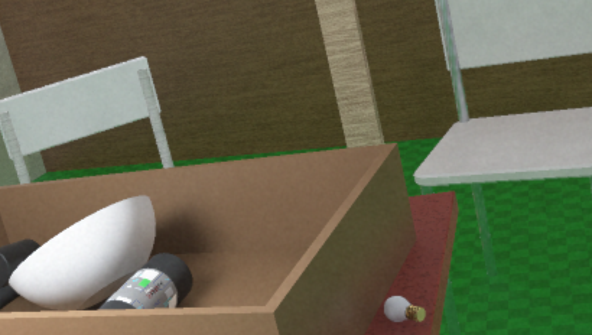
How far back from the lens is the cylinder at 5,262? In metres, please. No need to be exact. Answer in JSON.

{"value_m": 1.09}

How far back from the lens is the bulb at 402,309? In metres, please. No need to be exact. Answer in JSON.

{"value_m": 0.95}

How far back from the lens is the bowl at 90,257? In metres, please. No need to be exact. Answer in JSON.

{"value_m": 1.06}

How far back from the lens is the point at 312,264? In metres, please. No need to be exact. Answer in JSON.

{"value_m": 0.85}

